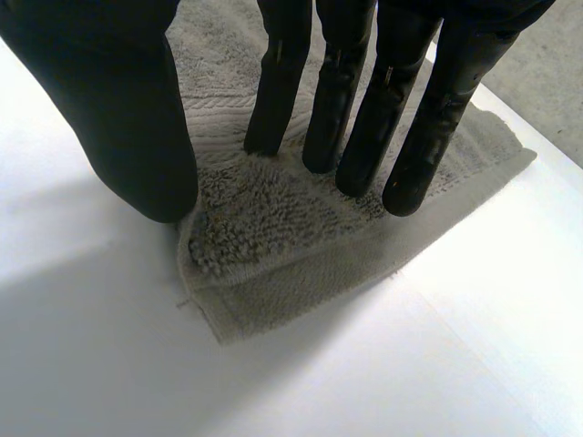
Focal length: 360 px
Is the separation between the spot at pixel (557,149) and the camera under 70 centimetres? Yes
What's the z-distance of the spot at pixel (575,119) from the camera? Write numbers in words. Fifty-two centimetres
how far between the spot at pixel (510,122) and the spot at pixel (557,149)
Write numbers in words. Eight centimetres
